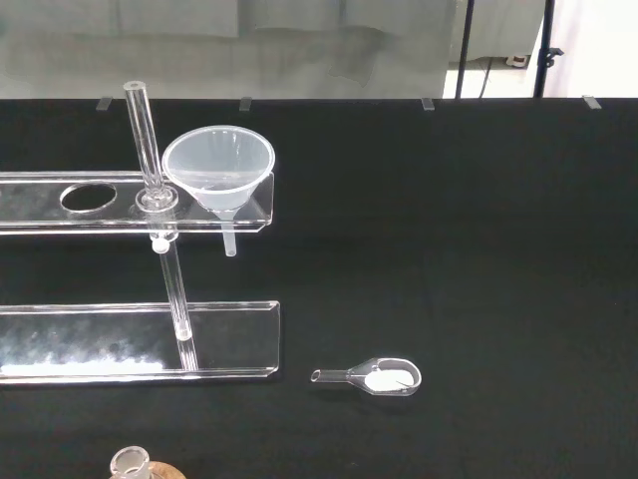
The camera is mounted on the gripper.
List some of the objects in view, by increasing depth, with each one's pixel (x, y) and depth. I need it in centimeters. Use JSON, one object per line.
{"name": "clear glass tube", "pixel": [142, 124], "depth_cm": 47.1}
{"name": "clear acrylic rack", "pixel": [220, 180], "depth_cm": 52.7}
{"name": "clear weighing scoop", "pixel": [221, 168], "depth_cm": 52.9}
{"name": "clear glass tube", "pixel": [169, 261], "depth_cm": 55.7}
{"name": "clear weighing scoop", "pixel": [375, 376], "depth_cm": 59.9}

